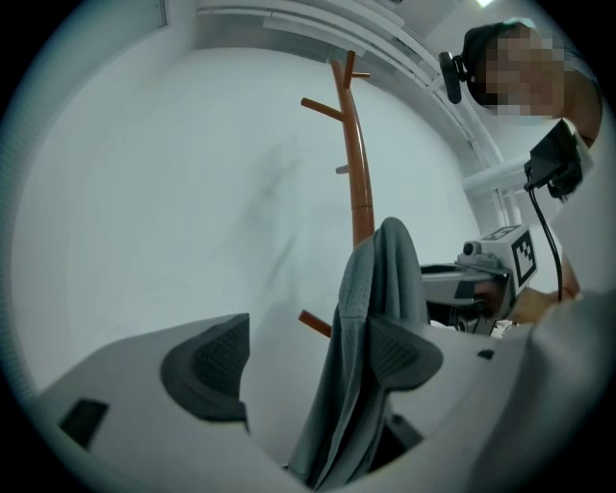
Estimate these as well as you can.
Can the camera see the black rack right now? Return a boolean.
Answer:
False
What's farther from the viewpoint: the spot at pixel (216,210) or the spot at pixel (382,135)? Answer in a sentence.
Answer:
Comparing how far the spot at pixel (216,210) and the spot at pixel (382,135) are from the camera, the farther is the spot at pixel (382,135).
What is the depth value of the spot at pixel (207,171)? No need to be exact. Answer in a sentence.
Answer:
Relative to the camera, the spot at pixel (207,171) sits at a depth of 0.33 m.
